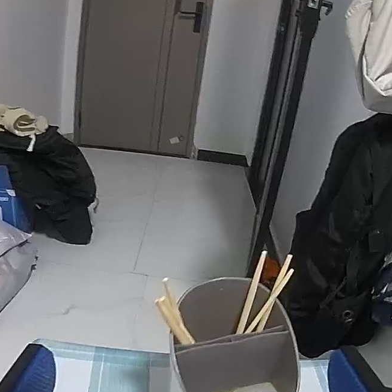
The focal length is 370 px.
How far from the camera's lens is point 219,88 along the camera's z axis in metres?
2.429

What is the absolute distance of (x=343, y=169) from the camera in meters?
0.630

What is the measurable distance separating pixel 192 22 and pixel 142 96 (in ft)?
2.015

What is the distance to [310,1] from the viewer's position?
86.6 centimetres

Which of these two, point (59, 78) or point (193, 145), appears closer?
point (59, 78)

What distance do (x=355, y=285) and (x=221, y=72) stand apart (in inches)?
81.59

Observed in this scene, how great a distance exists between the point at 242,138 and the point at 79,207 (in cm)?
148.6

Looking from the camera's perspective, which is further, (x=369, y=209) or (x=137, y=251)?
(x=137, y=251)

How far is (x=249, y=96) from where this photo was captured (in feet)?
7.997

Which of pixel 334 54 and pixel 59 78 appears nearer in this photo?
pixel 334 54

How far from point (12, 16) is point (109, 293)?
1.348 m

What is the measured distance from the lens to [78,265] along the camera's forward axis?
1.287m

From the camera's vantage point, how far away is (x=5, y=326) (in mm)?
939

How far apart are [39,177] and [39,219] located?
36.6 centimetres

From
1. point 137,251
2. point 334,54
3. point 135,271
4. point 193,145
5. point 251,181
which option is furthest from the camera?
point 193,145

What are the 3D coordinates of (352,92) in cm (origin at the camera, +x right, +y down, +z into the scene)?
(40.3, -28.3, 88.9)

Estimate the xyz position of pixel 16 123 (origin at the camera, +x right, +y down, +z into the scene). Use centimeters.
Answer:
(-63.2, -27.5, 120.2)

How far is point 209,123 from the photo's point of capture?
2534mm

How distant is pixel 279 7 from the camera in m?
2.170

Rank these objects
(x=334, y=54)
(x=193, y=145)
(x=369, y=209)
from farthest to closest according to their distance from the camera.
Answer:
(x=193, y=145), (x=334, y=54), (x=369, y=209)

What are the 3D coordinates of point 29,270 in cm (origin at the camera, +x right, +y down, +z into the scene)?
(-56.5, 24.0, 115.4)

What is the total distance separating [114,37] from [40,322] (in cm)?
196.1

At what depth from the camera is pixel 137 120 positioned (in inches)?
100.27
